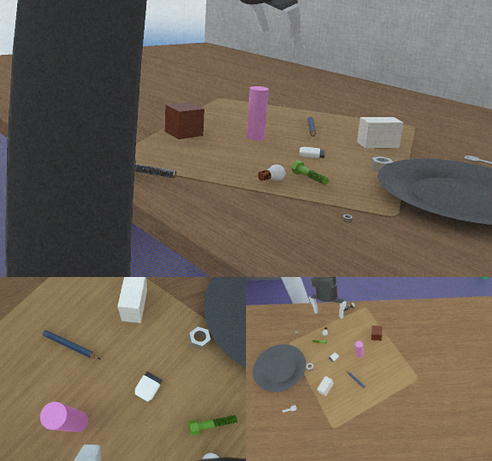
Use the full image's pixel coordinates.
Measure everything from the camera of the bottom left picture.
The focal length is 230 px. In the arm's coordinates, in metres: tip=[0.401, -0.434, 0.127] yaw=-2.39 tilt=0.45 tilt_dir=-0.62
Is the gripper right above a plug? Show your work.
Plug: at (147, 386)
Spot straight below the gripper: (165, 446)
Offset right in the image: about -0.020 m
Offset up in the image: about 0.075 m
Image right, in the arm's axes = (cos(yaw), sin(yaw)) = (cos(-2.39), sin(-2.39)) = (-0.731, -0.683)
Image up, in the arm's axes = (-sin(yaw), cos(yaw)) = (0.683, -0.731)
Move = offset right * image right + offset up * image up = -0.020 * (-0.731, -0.683) + 0.075 * (0.683, -0.731) = (0.066, -0.041) m
Target = tip + move = (0.401, -0.434) + (0.066, -0.041) = (0.467, -0.475) m
Length of the move = sqrt(0.066^2 + (-0.041)^2) = 0.078 m
Lined up (within 0.02 m)? 0.078 >= 0.02, so no
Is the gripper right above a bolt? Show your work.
Bolt: at (210, 423)
Spot straight below the gripper: (165, 446)
Offset right in the image: about 0.055 m
Offset up in the image: about 0.027 m
Image right, in the arm's axes = (cos(yaw), sin(yaw)) = (cos(-2.39), sin(-2.39)) = (-0.731, -0.683)
Image up, in the arm's axes = (-sin(yaw), cos(yaw)) = (0.683, -0.731)
Move = offset right * image right + offset up * image up = 0.055 * (-0.731, -0.683) + 0.027 * (0.683, -0.731) = (-0.022, -0.057) m
Target = tip + move = (0.401, -0.434) + (-0.022, -0.057) = (0.379, -0.491) m
Length of the move = sqrt((-0.022)^2 + (-0.057)^2) = 0.061 m
Lined up (within 0.02 m)? 0.061 >= 0.02, so no
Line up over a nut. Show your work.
Nut: at (202, 333)
Spot straight below the gripper: (165, 446)
Offset right in the image: about 0.056 m
Offset up in the image: about 0.151 m
Image right, in the arm's axes = (cos(yaw), sin(yaw)) = (cos(-2.39), sin(-2.39)) = (-0.731, -0.683)
Image up, in the arm's axes = (-sin(yaw), cos(yaw)) = (0.683, -0.731)
Move = offset right * image right + offset up * image up = 0.056 * (-0.731, -0.683) + 0.151 * (0.683, -0.731) = (0.062, -0.149) m
Target = tip + move = (0.401, -0.434) + (0.062, -0.149) = (0.463, -0.583) m
Length of the move = sqrt(0.062^2 + (-0.149)^2) = 0.161 m
Lined up before the move (within 0.02 m)? 0.161 >= 0.02, so no
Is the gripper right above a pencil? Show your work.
Pencil: at (70, 344)
Spot straight below the gripper: (165, 446)
Offset right in the image: about -0.133 m
Offset up in the image: about 0.139 m
Image right, in the arm's axes = (cos(yaw), sin(yaw)) = (cos(-2.39), sin(-2.39)) = (-0.731, -0.683)
Image up, in the arm's axes = (-sin(yaw), cos(yaw)) = (0.683, -0.731)
Move = offset right * image right + offset up * image up = -0.133 * (-0.731, -0.683) + 0.139 * (0.683, -0.731) = (0.192, -0.011) m
Target = tip + move = (0.401, -0.434) + (0.192, -0.011) = (0.593, -0.445) m
Length of the move = sqrt(0.192^2 + (-0.011)^2) = 0.192 m
Lined up (within 0.02 m)? 0.192 >= 0.02, so no
